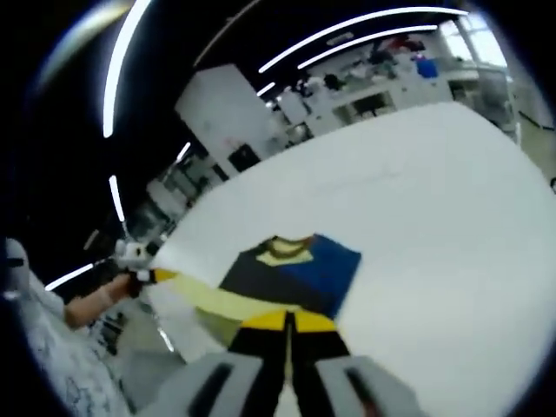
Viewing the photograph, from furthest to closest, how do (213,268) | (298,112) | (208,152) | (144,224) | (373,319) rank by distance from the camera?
(144,224), (208,152), (298,112), (213,268), (373,319)

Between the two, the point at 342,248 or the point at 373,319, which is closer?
the point at 373,319

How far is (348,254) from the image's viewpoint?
0.299 meters

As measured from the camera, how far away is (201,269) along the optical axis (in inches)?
23.41

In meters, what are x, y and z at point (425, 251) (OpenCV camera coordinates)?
(0.213, 0.041, 0.220)

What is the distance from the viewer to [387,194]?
0.357 metres

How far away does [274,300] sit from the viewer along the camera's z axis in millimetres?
315

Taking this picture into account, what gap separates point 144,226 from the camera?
418.9 centimetres

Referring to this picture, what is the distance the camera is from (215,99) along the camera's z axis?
87.42 inches

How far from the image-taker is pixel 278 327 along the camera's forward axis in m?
0.088

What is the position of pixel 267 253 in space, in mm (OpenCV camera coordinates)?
(-48, 70, 444)

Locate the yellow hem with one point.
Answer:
[221,302]

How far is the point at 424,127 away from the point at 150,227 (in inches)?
235.30

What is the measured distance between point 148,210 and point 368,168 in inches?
227.27

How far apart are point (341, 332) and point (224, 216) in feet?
2.582

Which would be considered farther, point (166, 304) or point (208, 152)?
point (208, 152)

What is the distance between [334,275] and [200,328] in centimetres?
35.5

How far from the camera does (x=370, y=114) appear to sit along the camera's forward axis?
2.534m
